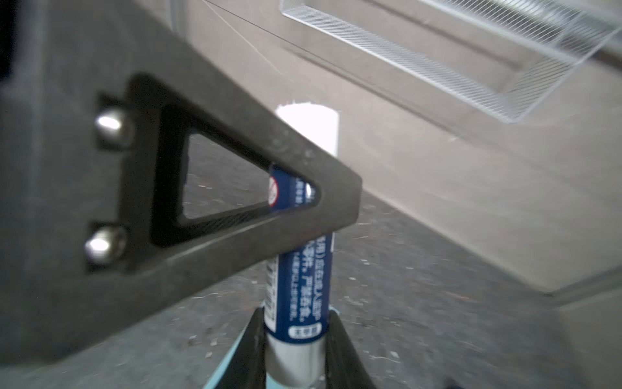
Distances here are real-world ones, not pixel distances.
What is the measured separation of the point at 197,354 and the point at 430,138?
1.906ft

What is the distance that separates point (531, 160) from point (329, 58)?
1.543 ft

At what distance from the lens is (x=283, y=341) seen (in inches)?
2.70

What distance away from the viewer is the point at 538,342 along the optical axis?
446mm

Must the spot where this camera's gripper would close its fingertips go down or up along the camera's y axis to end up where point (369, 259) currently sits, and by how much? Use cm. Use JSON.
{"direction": "down", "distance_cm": 7.7}

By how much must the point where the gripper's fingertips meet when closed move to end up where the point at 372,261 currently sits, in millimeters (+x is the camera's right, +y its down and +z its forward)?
(157, 80, 360)

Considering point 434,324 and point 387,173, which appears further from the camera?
point 387,173

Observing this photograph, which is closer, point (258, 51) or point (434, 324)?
point (434, 324)

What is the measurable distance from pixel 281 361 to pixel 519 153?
2.018 ft

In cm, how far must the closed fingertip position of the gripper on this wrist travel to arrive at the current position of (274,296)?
3.2

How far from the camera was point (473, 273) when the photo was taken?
520 mm

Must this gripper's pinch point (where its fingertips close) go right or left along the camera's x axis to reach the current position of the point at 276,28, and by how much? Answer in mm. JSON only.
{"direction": "left", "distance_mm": 48}

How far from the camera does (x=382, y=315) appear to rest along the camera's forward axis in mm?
385

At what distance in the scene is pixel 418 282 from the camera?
456 millimetres

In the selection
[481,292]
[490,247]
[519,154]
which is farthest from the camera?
[490,247]

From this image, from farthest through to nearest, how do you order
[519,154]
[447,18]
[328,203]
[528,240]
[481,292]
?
[528,240] → [481,292] → [519,154] → [447,18] → [328,203]

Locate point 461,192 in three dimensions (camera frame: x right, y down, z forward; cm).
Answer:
(40.3, -0.5, 53.5)

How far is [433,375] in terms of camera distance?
34.5 cm

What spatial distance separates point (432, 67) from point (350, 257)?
0.372 m

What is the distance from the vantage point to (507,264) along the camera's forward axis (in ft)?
1.890

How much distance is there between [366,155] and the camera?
584 mm

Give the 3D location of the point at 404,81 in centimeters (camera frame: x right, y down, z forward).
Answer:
(23.0, -22.7, 46.6)

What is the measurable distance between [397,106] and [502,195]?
0.313m

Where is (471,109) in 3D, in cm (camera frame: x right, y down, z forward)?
(35.7, -16.3, 44.4)

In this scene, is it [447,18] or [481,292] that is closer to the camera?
[447,18]

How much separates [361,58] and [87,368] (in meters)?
0.639

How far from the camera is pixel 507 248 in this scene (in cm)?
56.0
